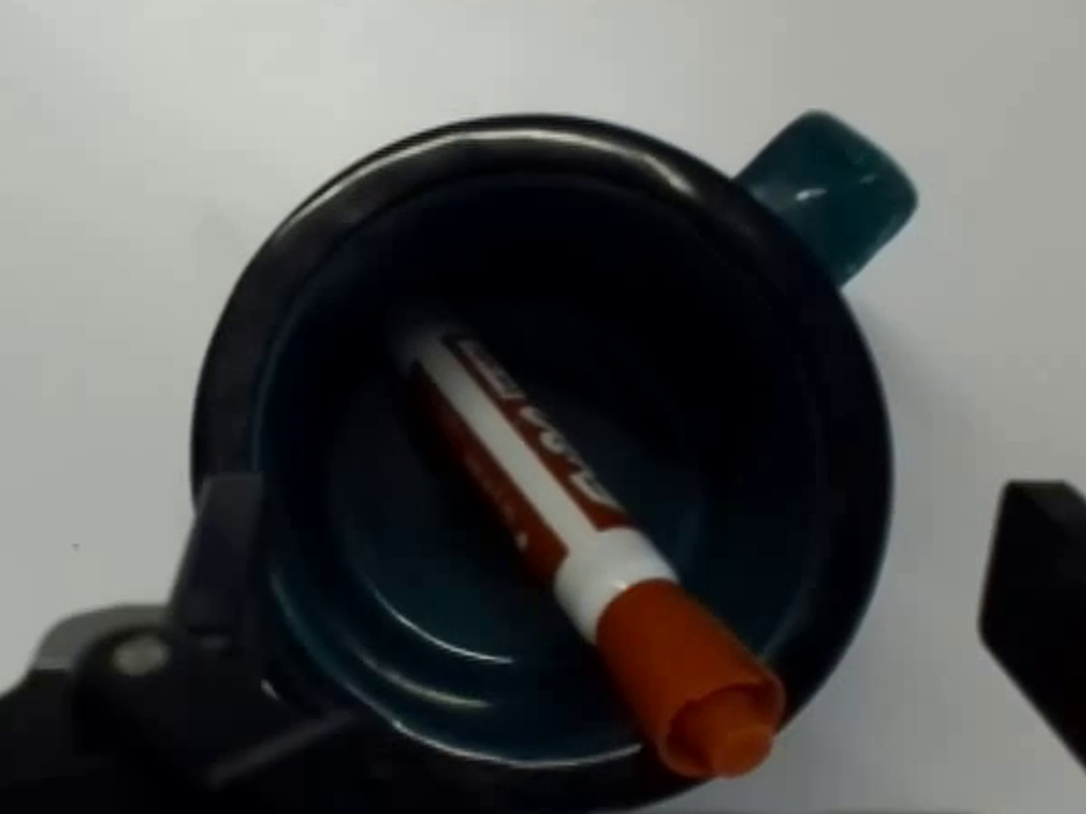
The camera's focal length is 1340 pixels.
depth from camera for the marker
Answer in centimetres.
17.5
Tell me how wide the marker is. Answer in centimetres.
1.7
